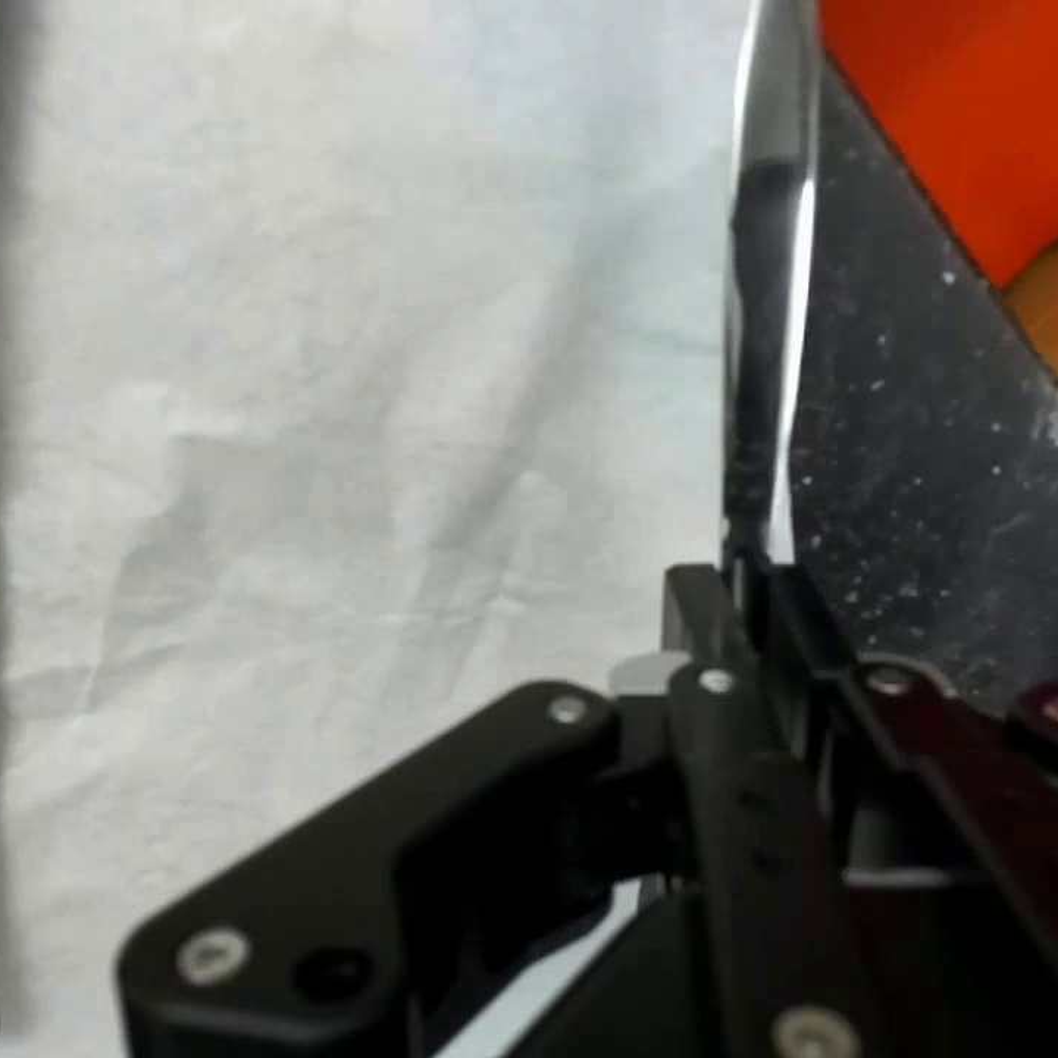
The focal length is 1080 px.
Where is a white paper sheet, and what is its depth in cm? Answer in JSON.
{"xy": [357, 207], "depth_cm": 16.9}
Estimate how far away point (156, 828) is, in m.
0.205
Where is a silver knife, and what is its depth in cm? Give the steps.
Position in the image: (782, 53)
Edges: (725, 300), (805, 305)
Size in the image = sqrt((805 - 725)**2 + (305 - 300)**2) = 80 px
Actual size ~ 1.1 cm
Depth = focal length * actual size / size in the image = 1080 * 1.1 / 80 = 14.8 cm
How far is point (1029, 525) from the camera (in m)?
0.212
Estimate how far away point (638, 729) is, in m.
0.126
